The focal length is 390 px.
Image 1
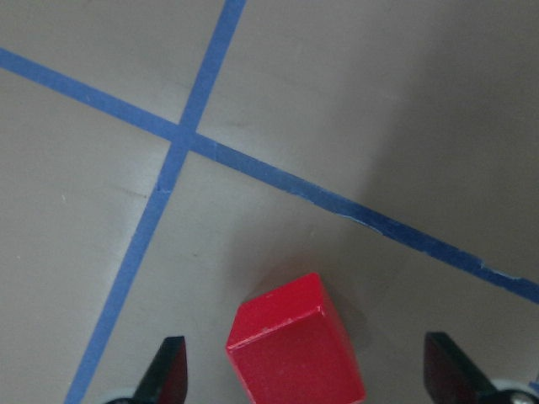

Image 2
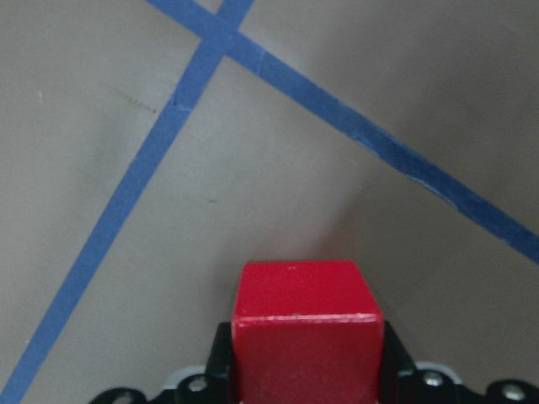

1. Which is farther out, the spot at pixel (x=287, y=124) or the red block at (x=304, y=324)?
The spot at pixel (x=287, y=124).
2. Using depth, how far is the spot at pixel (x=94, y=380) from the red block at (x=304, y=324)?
12.8cm.
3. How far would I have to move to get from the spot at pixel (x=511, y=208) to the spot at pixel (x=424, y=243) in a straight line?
3.9cm.
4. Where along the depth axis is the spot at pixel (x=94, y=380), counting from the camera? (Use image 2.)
18.9cm.
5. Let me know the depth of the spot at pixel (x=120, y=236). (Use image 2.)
17.2cm.
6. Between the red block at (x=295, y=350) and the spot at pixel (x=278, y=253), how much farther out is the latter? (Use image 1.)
4.3cm.
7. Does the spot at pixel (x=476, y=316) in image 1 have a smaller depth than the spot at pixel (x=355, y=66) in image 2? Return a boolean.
False
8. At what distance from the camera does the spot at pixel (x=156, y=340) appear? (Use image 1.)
22.6cm.
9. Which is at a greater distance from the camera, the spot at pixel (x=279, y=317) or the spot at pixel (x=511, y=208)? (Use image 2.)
The spot at pixel (x=511, y=208).
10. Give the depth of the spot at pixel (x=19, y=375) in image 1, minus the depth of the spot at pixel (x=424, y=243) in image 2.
6.4cm.
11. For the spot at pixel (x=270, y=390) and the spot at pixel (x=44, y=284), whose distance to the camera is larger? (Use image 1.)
The spot at pixel (x=44, y=284).
